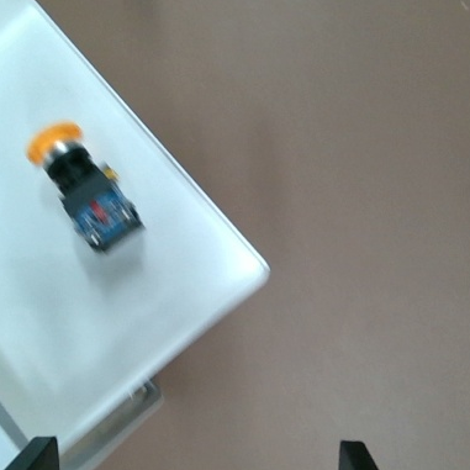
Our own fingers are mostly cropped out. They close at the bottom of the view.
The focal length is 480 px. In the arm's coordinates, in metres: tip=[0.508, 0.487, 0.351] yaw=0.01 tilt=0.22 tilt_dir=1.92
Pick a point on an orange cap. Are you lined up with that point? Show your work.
Orange cap: at (65, 131)
Spot straight below the gripper: (247, 364)
Gap right in the image ≈ -0.103 m
Gap up in the image ≈ 0.167 m
Image right, in the arm's axes = (cos(yaw), sin(yaw)) = (cos(0.01), sin(0.01)) = (1.000, 0.010)
Image up, in the arm's axes = (-sin(yaw), cos(yaw)) = (-0.010, 1.000)
Move = gap right · image right + gap up · image up = -0.103 · (1.000, 0.010) + 0.167 · (-0.010, 1.000) = (-0.105, 0.166) m
Target = tip + move = (0.508, 0.487) + (-0.105, 0.166) = (0.403, 0.653) m
Length of the move = √((-0.105)² + 0.166²) = 0.196 m
Lined up (within 0.02 m)? 0.196 ≥ 0.02, so no
